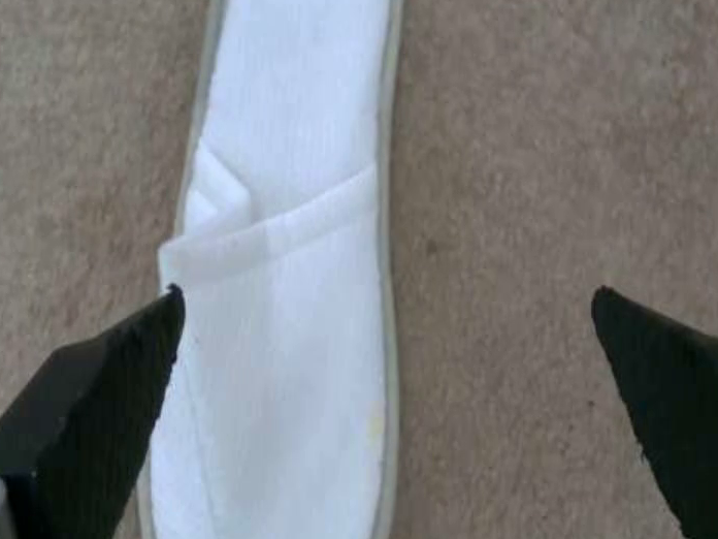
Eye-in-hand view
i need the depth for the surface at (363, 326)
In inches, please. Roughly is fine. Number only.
8
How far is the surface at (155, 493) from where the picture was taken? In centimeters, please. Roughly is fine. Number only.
21
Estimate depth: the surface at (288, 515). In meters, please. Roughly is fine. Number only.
0.20
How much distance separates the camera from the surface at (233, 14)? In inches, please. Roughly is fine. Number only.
9
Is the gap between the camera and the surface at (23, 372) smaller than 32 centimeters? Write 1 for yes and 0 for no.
1
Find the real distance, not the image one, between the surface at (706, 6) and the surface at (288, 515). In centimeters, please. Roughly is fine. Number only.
25
